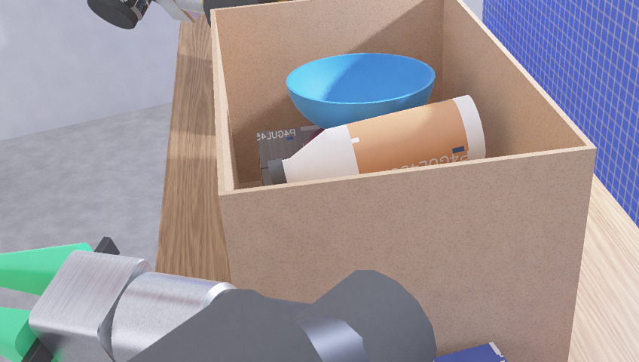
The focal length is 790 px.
Camera distance of the spot at (62, 1)?
A: 5521 millimeters B: 640 millimeters C: 2692 millimeters D: 1313 millimeters

C

What is the distance between the bottle seen at (389, 143) and the bowl seen at (359, 87), measured point to point?
A: 90 millimeters B: 186 millimeters

B

Is the camera closer to the bowl seen at (359, 87) than to the bottle seen at (389, 143)?
A: No B: Yes

A

Which of the spot at (506, 210) or the spot at (612, 210) is the shorter distance from the camera?
A: the spot at (506, 210) B: the spot at (612, 210)

A

Which lies at the greater depth: the spot at (42, 279) or the spot at (318, 19)?
A: the spot at (318, 19) B: the spot at (42, 279)

A

please estimate depth for the spot at (386, 225)
A: 549 millimeters B: 302 millimeters C: 166 millimeters

A

Straight-line distance, the spot at (612, 210) to the spot at (530, 243)?
A: 327 millimeters B: 674 millimeters

A

